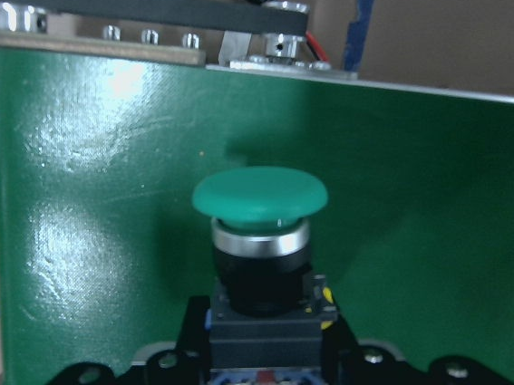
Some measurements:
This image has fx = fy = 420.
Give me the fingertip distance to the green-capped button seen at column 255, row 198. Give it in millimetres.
59 mm
